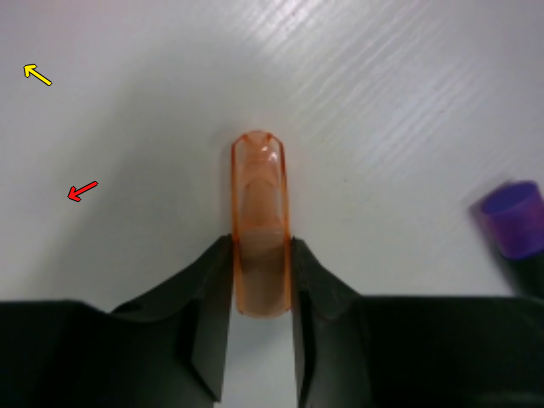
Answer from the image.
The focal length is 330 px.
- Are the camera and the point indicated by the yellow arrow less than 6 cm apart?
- No
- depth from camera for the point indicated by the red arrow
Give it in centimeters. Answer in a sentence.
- I'd estimate 14.0 cm.
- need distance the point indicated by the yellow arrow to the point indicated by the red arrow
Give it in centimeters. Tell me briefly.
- Around 5.1 cm, point to point.
